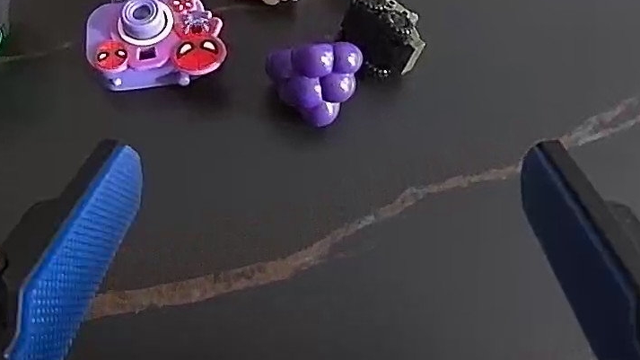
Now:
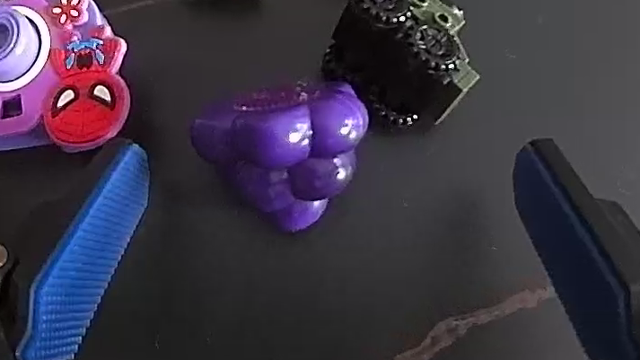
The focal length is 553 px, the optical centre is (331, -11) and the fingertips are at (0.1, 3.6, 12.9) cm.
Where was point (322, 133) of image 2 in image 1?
[339, 59]
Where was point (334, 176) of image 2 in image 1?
[344, 88]
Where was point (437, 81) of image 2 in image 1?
[400, 41]
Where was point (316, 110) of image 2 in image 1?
[336, 47]
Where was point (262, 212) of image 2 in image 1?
[304, 109]
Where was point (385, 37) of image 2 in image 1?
[371, 18]
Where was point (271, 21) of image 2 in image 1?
[300, 23]
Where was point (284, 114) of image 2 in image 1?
[319, 46]
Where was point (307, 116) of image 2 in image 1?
[331, 49]
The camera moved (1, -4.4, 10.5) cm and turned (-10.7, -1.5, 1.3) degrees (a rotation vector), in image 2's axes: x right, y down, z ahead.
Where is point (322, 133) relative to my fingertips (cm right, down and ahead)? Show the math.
In image 1: (339, 59)
Lens distortion: small
Without the rotation = (339, 59) rotated by (10.7, 1.5, -1.3) degrees = (354, -45)
Shift in y = -45 − 133 = -178 px
Pixels from centre = -45 − (-11) = -34 px
Depth = (focal length × move down − pixels from centre × move ahead) / shift = (553 × (-4.4) − (-34) × 10.5) / (-178) = (-2433.2 − (-357)) / (-178) = -2076.2 / (-178) = 11.7 cm
Right of the camera = (x − centre x) × depth / focal length = (322 − 331) × 11.7 / 553 = -0.2 cm
Down from the camera = (y − centre y) × depth / focal length = (133 − (-11)) × 11.7 / 553 = 3.0 cm
Offset = (right, down, depth) − fingertips = (-0.2, 3.0, 11.7) − (0.1, 3.6, 12.9) = (-0.3, -0.6, -1.2) cm
Between the fingers? yes
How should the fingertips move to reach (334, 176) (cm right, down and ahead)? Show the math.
In image 1: (344, 88)
Lens distortion: small
Without the rotation = (344, 88) rotated by (10.7, 1.5, -1.3) degrees = (359, -17)
Shift in y = -17 − 176 = -193 px
Pixels from centre = -17 − (-11) = -6 px
Depth = (focal length × move down − pixels from centre × move ahead) / shift = (553 × (-4.4) − (-6) × 10.5) / (-193) = (-2433.2 − (-63)) / (-193) = -2370.2 / (-193) = 12.3 cm
Right of the camera = (x − centre x) × depth / focal length = (334 − 331) × 12.3 / 553 = 0.1 cm
Down from the camera = (y − centre y) × depth / focal length = (176 − (-11)) × 12.3 / 553 = 4.2 cm
Offset = (right, down, depth) − fingertips = (0.1, 4.2, 12.3) − (0.1, 3.6, 12.9) = (0.0, 0.6, -0.6) cm
Between the fingers? yes
